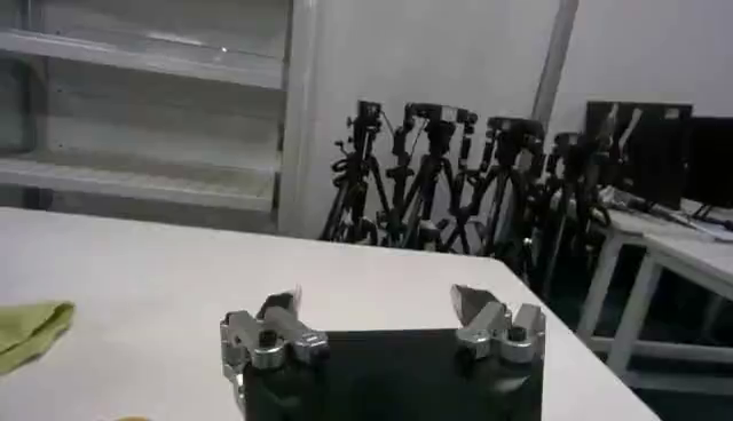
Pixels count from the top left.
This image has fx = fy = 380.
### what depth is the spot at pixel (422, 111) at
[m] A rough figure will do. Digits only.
1.3

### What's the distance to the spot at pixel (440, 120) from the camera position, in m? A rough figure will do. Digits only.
1.3

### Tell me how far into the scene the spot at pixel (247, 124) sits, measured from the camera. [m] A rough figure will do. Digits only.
1.4

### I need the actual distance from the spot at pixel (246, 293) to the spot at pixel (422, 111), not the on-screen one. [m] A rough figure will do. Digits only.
0.9

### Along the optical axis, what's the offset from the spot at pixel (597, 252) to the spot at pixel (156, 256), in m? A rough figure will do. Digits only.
-0.8

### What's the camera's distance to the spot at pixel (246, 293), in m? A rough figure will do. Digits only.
0.5

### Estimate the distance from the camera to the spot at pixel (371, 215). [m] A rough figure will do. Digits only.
1.5

